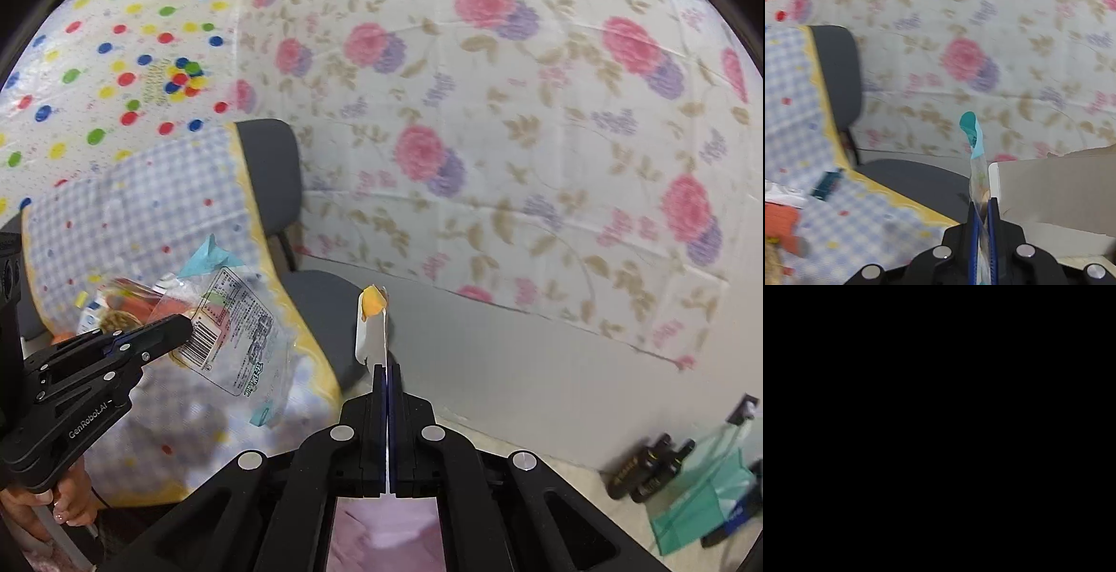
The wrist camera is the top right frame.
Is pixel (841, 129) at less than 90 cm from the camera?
yes

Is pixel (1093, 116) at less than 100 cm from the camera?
yes

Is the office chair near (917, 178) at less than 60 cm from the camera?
yes

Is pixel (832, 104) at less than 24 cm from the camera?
no

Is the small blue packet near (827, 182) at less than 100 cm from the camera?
yes

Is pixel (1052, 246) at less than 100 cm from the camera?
yes

